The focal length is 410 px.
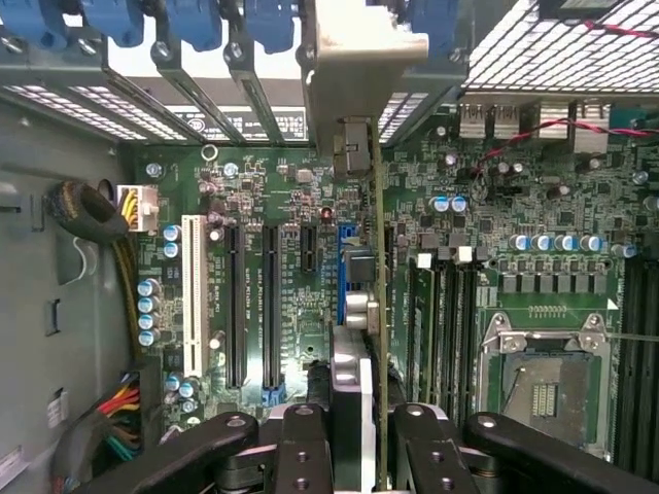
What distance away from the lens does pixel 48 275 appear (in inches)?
6.38

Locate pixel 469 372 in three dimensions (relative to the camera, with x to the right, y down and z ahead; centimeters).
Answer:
(7.9, 6.8, 22.7)

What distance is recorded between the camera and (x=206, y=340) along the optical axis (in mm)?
220

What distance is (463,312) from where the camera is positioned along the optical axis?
8.86 inches

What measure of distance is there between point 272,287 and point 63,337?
9.9cm

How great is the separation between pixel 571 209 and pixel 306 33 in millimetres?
188

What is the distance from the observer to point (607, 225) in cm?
22.7

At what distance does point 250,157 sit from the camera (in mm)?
220

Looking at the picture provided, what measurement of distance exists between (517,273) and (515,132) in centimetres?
7.7

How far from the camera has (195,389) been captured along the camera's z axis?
223 mm

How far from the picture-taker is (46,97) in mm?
134

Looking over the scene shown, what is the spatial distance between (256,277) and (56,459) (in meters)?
0.12

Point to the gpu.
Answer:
(356,71)

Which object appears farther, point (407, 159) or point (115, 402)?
point (407, 159)

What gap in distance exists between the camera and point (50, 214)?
0.16 m

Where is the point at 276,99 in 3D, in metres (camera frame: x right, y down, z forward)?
(-0.018, -0.054, 0.143)

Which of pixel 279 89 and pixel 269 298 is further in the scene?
pixel 269 298

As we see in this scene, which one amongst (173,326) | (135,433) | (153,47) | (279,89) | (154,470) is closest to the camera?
(154,470)
